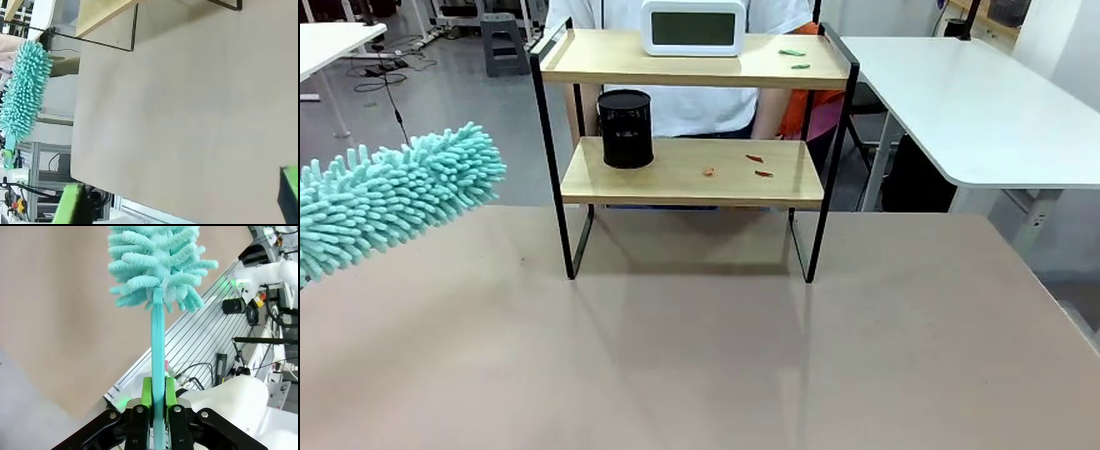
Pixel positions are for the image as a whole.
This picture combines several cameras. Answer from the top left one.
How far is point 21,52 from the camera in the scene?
88.6 cm

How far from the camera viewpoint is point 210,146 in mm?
619

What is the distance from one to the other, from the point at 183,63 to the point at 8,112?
50.8 centimetres

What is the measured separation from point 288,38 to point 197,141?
0.852 ft

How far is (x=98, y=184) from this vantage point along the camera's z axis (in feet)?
3.34

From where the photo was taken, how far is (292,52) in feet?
1.57

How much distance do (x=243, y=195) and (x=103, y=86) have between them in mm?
631

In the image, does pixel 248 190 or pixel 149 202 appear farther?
pixel 149 202

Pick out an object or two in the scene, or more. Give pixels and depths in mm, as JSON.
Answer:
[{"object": "duster", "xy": [21, 89], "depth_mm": 884}]

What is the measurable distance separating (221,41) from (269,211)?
31.1 cm

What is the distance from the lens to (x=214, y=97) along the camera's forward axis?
0.62 metres

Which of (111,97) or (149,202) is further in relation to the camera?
(111,97)

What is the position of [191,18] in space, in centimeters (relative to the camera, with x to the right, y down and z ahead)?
(8.8, -19.4, 70.5)

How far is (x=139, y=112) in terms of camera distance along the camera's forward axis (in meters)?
0.85

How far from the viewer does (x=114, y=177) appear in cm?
93.0

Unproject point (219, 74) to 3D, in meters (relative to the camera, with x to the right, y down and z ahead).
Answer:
(0.125, -0.066, 0.615)

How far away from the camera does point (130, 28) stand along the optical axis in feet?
3.08

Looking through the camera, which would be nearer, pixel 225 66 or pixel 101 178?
pixel 225 66
